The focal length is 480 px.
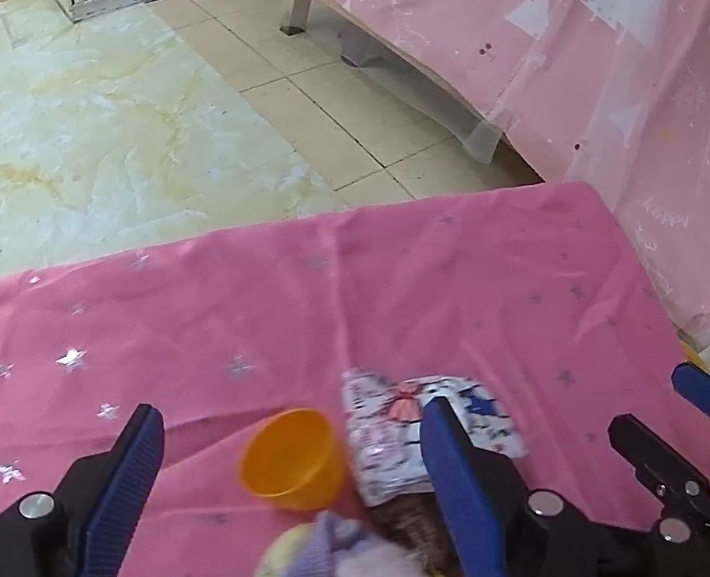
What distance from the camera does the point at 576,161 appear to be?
1.07 metres

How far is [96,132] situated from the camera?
121.4 centimetres

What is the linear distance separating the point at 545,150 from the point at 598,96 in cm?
20.7

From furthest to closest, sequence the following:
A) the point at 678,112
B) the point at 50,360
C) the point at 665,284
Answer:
the point at 665,284 > the point at 678,112 > the point at 50,360

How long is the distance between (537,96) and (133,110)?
1.17 meters

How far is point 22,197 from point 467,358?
1279mm

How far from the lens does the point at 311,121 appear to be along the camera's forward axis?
141.6cm

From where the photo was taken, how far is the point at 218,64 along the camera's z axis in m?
1.48

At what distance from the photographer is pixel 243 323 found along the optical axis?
0.734ft

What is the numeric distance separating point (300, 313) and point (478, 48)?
118.8 cm

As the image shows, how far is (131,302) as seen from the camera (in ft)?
0.70

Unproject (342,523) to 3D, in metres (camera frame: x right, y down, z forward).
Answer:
(-0.003, 0.087, 0.163)

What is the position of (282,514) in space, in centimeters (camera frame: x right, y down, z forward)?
(-2.8, 9.5, 18.5)

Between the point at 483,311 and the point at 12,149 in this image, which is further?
the point at 12,149

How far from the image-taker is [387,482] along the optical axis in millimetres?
172

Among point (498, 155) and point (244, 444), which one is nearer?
point (244, 444)

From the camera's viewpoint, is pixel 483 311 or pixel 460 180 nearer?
pixel 483 311

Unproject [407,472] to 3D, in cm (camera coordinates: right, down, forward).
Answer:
(2.1, 7.0, 17.3)

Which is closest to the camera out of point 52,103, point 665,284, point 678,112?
point 678,112

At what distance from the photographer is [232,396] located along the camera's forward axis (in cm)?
20.5

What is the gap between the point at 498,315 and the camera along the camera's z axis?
264 mm

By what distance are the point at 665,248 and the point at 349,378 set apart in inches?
43.14

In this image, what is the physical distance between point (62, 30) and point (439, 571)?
207.9 centimetres
